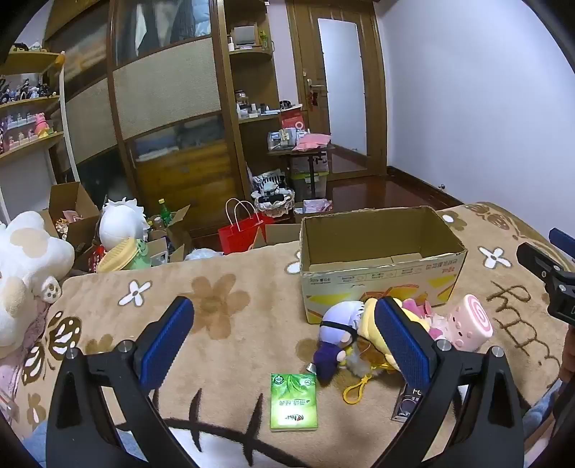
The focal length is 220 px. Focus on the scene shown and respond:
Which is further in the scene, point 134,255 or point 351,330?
point 134,255

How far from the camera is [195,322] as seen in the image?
0.340 metres

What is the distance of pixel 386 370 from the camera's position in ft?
0.748

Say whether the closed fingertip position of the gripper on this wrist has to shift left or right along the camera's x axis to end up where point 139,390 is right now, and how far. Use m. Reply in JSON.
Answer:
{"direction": "left", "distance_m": 0.044}

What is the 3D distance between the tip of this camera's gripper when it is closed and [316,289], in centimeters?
15.6

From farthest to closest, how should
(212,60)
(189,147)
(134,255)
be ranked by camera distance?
1. (189,147)
2. (212,60)
3. (134,255)

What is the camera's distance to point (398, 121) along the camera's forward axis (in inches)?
70.30

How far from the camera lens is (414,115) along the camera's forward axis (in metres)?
1.529

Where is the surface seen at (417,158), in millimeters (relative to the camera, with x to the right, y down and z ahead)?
(1225, -703, 1693)

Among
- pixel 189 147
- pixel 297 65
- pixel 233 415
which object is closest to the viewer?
pixel 233 415

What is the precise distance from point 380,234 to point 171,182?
1322 millimetres

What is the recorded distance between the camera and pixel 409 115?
1.598 meters

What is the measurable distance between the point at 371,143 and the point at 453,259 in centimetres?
209.3

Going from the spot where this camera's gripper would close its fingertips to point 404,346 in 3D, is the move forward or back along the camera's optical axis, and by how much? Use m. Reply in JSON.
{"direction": "back", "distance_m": 0.062}

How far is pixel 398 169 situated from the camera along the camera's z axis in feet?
6.628

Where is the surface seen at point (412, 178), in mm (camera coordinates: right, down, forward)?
(1231, -547, 1832)

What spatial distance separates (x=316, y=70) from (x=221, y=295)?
195.3cm

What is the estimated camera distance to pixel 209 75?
3.080 ft

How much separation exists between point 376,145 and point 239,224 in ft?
5.842

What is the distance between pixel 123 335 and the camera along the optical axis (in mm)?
304

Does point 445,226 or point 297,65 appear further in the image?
point 297,65

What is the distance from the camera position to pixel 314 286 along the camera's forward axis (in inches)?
10.75

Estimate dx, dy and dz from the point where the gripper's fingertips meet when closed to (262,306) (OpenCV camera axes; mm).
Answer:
(-38, 86, 230)

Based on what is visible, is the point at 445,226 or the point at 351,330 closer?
the point at 351,330

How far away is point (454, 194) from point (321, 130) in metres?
1.281

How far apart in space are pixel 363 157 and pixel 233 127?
4.890 ft

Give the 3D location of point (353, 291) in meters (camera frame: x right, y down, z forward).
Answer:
(0.090, 0.074, 0.276)
